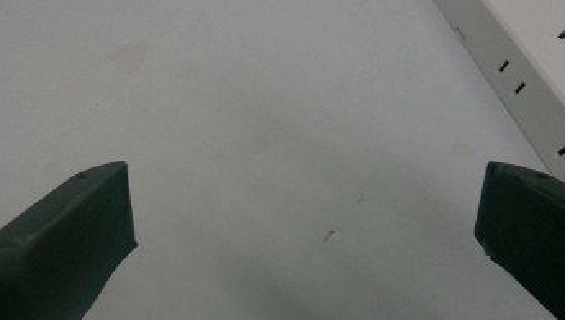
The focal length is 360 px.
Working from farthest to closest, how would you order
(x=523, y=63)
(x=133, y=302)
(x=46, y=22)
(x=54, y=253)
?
1. (x=46, y=22)
2. (x=523, y=63)
3. (x=133, y=302)
4. (x=54, y=253)

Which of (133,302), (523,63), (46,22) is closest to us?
(133,302)

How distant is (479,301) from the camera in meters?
0.129

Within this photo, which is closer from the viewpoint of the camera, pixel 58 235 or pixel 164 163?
pixel 58 235

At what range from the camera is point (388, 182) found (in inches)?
5.87

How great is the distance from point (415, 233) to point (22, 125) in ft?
0.602

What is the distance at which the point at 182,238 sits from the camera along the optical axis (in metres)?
0.140

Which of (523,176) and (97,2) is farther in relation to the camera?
(97,2)

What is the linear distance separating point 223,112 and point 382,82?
0.254 ft

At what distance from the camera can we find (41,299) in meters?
0.059

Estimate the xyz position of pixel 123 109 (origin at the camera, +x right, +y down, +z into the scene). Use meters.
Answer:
(-0.077, -0.025, 0.168)

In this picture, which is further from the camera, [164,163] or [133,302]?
[164,163]

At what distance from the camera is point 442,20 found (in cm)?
19.0

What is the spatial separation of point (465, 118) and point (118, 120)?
16.0 cm

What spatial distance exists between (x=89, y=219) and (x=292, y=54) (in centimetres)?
13.6

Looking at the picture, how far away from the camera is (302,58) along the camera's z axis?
180 millimetres

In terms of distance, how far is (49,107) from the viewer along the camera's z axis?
169 millimetres

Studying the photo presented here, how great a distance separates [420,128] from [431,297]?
7.1cm

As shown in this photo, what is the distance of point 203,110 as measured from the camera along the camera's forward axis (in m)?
0.167

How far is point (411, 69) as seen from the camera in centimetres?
17.5

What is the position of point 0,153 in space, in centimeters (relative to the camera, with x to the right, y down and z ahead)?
(-13.0, -0.3, 15.8)

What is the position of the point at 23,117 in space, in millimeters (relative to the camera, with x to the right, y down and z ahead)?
(-126, -21, 167)

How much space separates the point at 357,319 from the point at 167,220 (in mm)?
81
